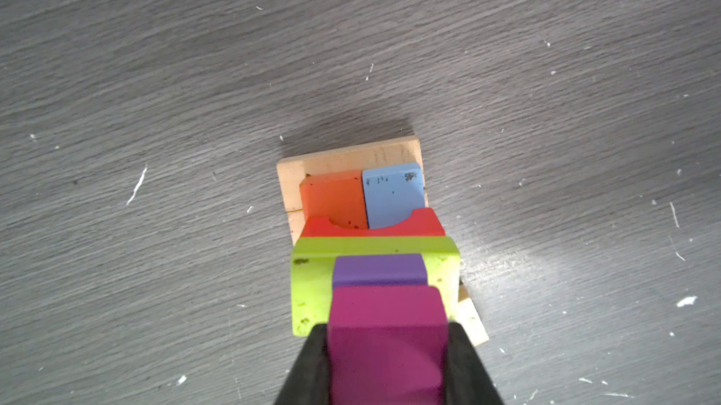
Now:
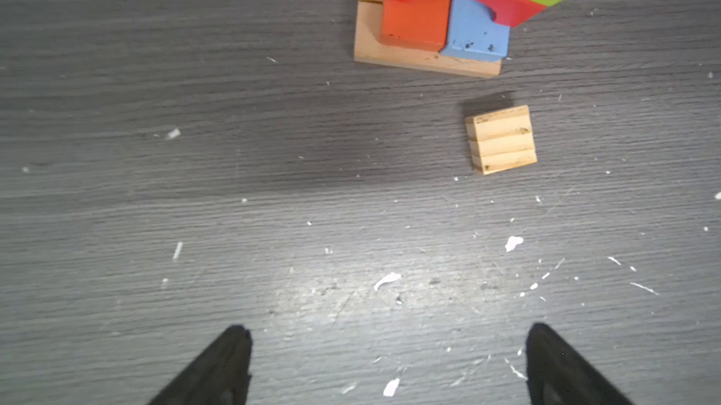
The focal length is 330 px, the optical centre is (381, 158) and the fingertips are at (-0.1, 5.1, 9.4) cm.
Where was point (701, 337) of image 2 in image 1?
out of view
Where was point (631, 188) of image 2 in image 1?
[590, 319]
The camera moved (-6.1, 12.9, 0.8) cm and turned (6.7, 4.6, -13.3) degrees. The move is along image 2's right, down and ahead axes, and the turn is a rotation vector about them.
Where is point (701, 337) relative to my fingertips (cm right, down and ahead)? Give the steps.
Same point in image 1: out of view, so can't triangulate
Depth ≈ 20.7 cm
Right of the camera ≈ 20.1 cm
Down from the camera ≈ 10.6 cm
Offset = (right, down, depth) - fingertips = (20.1, 10.6, 20.7) - (-0.1, 5.1, 9.4) = (20.2, 5.5, 11.3) cm
If I closed now, would that point be between the fingertips? no
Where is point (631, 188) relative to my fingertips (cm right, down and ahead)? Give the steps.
Same point in image 1: (590, 319)
Lens distortion: small
With the camera's turn undone = (590, 319) rotated by (-6.7, -4.6, 13.3) degrees = (521, 405)
Parallax in y = 405 - 188 = 217 px
Pixels from centre = 405 - 158 = 247 px
Depth = (focal length * move down - pixels from centre * move ahead) / parallax = (330 * 12.9 - 247 * 0.8) / 217 = (4257 - 197.6) / 217 = 4059.4 / 217 = 18.7 cm
Right of the camera = (x - centre x) * depth / focal length = (631 - 381) * 18.7 / 330 = 14.2 cm
Down from the camera = (y - centre y) * depth / focal length = (188 - 158) * 18.7 / 330 = 1.7 cm
Offset = (right, down, depth) - fingertips = (14.2, 1.7, 18.7) - (-0.1, 5.1, 9.4) = (14.3, -3.4, 9.3) cm
If I closed now, would that point be between the fingertips? no
